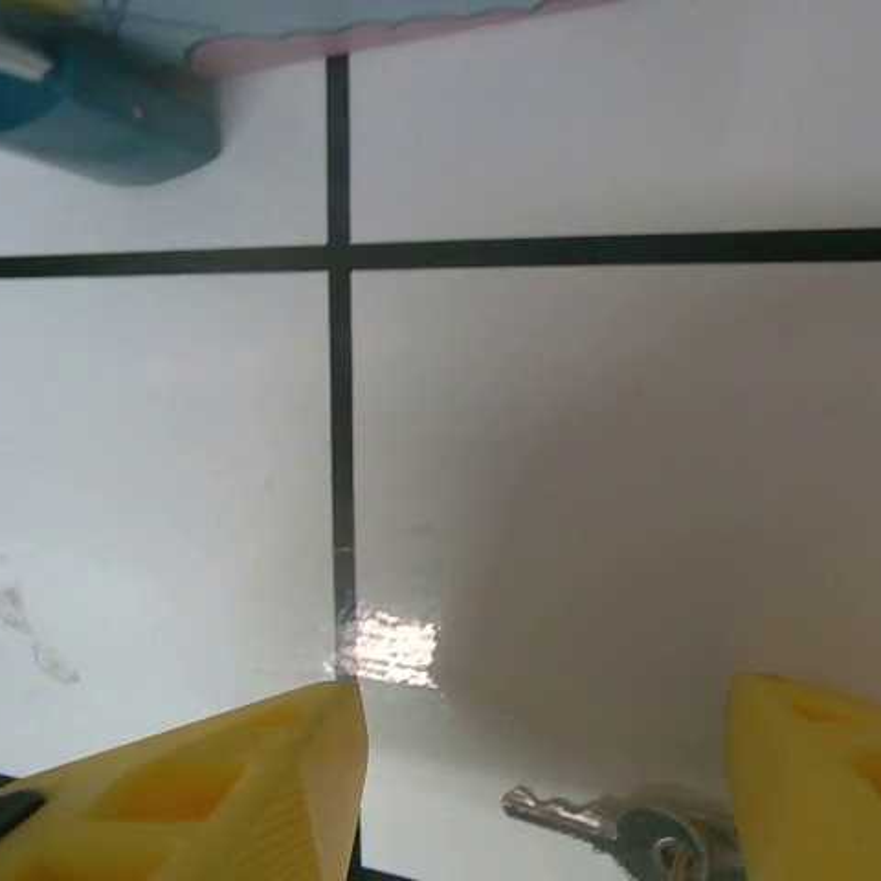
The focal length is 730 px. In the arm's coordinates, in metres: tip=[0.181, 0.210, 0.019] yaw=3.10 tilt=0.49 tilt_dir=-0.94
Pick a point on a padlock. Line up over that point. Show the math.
Padlock: at (90, 114)
Going straight down, the gripper lands at: (568, 680)
Error right in the image ~ -0.055 m
Error up in the image ~ 0.079 m
Image right, in the arm's axes = (cos(yaw), sin(yaw)) = (cos(3.10), sin(3.10)) = (-0.999, 0.042)
Image up, in the arm's axes = (-sin(yaw), cos(yaw)) = (-0.042, -0.999)
Move = error right * image right + error up * image up = -0.055 * (-0.999, 0.042) + 0.079 * (-0.042, -0.999) = (0.052, -0.081) m
Target = tip + move = (0.181, 0.210) + (0.052, -0.081) = (0.233, 0.129) m
Length of the move = sqrt(0.052**2 + (-0.081)**2) = 0.096 m
Lined up to begin with (within 0.02 m)? 0.096 >= 0.02, so no
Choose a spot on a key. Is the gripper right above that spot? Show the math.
Key: at (624, 828)
Going straight down, the gripper lands at: (568, 680)
Error right in the image ~ 0.008 m
Error up in the image ~ -0.022 m
Image right, in the arm's axes = (cos(yaw), sin(yaw)) = (cos(3.10), sin(3.10)) = (-0.999, 0.042)
Image up, in the arm's axes = (-sin(yaw), cos(yaw)) = (-0.042, -0.999)
Move = error right * image right + error up * image up = 0.008 * (-0.999, 0.042) + (-0.022) * (-0.042, -0.999) = (-0.007, 0.022) m
Target = tip + move = (0.181, 0.210) + (-0.007, 0.022) = (0.174, 0.232) m
Length of the move = sqrt((-0.007)**2 + 0.022**2) = 0.023 m
Lined up (within 0.02 m)? 0.023 >= 0.02, so no
